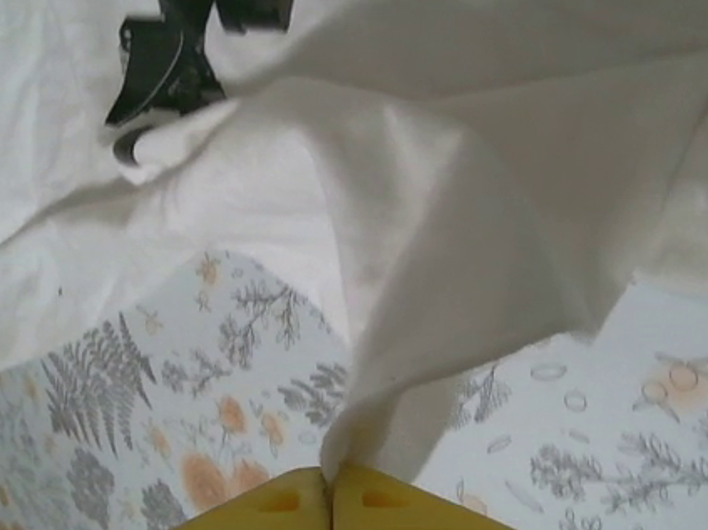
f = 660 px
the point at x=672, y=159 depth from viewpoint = 6.0 in
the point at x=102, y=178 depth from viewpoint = 12.4 in
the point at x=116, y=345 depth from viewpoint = 14.2 in
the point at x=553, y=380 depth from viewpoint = 7.9 in
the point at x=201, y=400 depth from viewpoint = 12.6 in
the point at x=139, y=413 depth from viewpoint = 14.3 in
